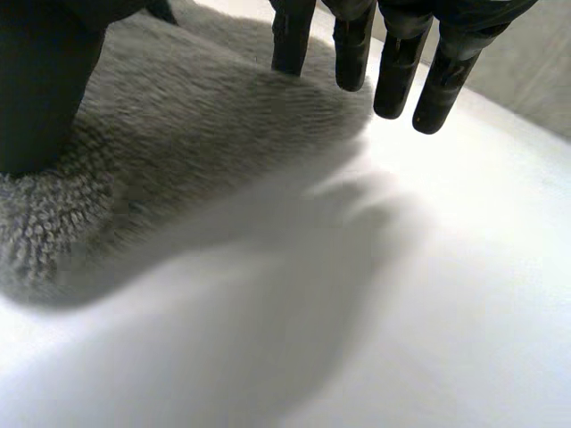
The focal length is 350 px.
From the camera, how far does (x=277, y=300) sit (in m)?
0.219

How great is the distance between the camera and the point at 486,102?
1.799 ft

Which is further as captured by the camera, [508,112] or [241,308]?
[508,112]

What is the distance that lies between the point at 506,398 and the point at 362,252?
12.3cm

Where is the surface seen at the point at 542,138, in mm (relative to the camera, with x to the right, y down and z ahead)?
(364, -101, 486)

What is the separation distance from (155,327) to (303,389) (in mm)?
87

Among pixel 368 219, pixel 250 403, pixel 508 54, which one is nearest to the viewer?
pixel 250 403

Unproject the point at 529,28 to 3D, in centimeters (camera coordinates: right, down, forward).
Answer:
(36.1, -26.6, 50.9)

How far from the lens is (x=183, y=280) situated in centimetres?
21.4

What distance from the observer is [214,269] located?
0.223m

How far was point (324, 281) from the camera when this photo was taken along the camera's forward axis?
0.235 metres

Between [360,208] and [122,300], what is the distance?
0.185 metres

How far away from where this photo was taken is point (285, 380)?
18.9cm

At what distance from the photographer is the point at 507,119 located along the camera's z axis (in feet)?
1.663

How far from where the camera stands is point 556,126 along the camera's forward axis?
513 millimetres

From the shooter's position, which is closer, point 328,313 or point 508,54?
point 328,313

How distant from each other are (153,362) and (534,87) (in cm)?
61.9

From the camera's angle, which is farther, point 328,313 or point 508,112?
point 508,112

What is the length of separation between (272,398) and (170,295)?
0.265 feet

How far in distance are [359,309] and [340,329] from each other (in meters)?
0.020

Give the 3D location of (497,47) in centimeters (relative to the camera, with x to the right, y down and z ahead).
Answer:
(33.6, -25.6, 54.4)

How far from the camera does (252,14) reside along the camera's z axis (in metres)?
0.533

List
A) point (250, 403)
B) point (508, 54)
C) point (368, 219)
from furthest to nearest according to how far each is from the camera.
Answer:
point (508, 54), point (368, 219), point (250, 403)
